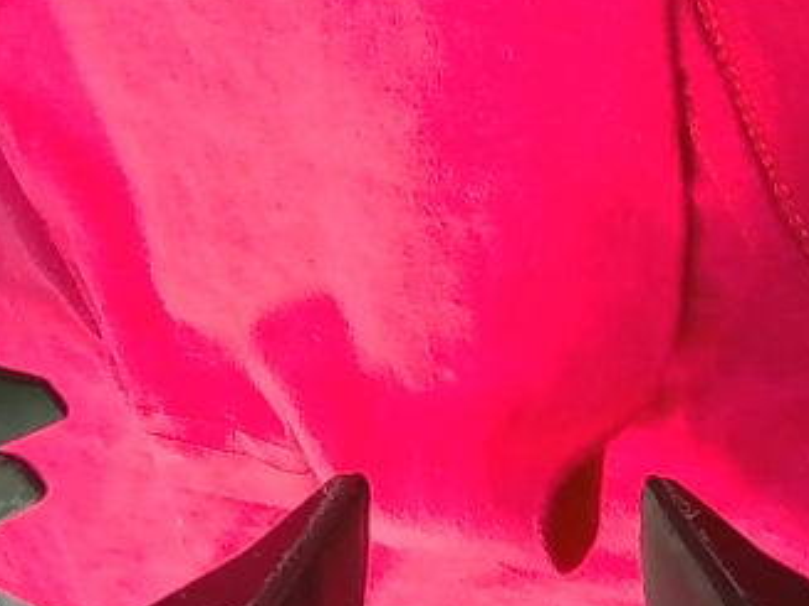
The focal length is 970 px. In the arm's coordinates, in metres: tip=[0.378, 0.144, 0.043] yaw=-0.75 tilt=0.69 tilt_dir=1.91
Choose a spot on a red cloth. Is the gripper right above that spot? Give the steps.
Red cloth: pixel (421, 127)
Spot straight below the gripper: (601, 409)
Offset right in the image ≈ -0.036 m
Offset up in the image ≈ 0.043 m
Image right, in the arm's axes = (cos(yaw), sin(yaw)) = (cos(-0.75), sin(-0.75)) = (0.732, -0.682)
Image up, in the arm's axes = (-sin(yaw), cos(yaw)) = (0.682, 0.732)
Move = offset right · image right + offset up · image up = -0.036 · (0.732, -0.682) + 0.043 · (0.682, 0.732) = (0.003, 0.056) m
Target = tip + move = (0.378, 0.144) + (0.003, 0.056) = (0.381, 0.200) m
Length of the move = √(0.003² + 0.056²) = 0.056 m
Lined up (within 0.02 m)? 0.056 ≥ 0.02, so no
